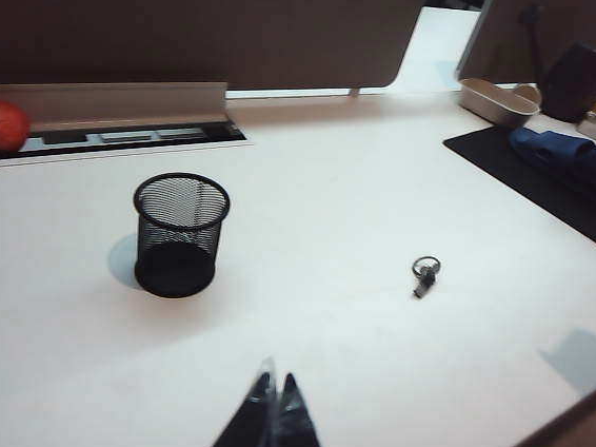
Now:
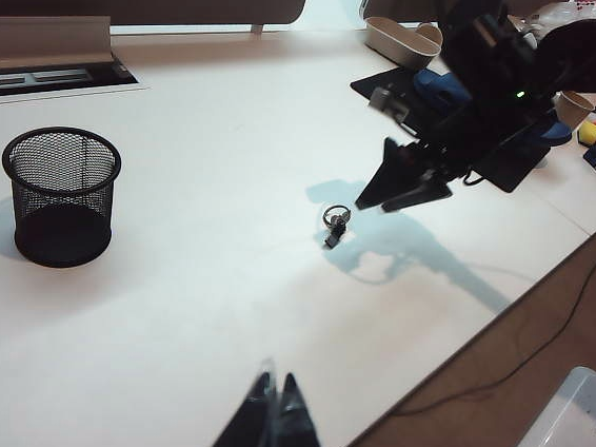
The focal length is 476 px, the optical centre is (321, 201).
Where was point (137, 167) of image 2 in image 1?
[243, 211]
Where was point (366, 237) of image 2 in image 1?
[457, 290]
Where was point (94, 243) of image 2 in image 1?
[200, 277]
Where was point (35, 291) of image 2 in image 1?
[148, 316]
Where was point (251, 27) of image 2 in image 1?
[348, 91]
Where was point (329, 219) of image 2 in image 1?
[418, 270]
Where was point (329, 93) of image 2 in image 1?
[422, 150]
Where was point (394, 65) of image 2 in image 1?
[488, 124]
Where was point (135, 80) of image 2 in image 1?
[244, 137]
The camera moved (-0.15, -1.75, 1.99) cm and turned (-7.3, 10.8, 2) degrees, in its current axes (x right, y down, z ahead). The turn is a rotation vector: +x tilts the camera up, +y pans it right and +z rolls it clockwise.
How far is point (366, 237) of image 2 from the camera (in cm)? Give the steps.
Match in image 1: (457, 290)
Lens distortion: small
With the camera's turn undone = (457, 290) rotated by (7.3, -10.8, -2) degrees = (364, 223)
Shift in y = 223 - 237 = -14 px
Pixels from centre = 223 - 201 = 22 px
Depth = (focal length * move down - pixels from centre * move ahead) / shift = (476 * (-1.75) - 22 * 1.99) / (-14) = (-833 - 43.78) / (-14) = -876.78 / (-14) = 62.6 cm
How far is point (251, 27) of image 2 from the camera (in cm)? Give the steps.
Match in image 1: (348, 91)
Lens distortion: small
With the camera's turn undone = (348, 91) rotated by (7.3, -10.8, -2) degrees = (252, 24)
Shift in y = 24 - 27 = -3 px, too small to triangulate
Depth: about 97.4 cm
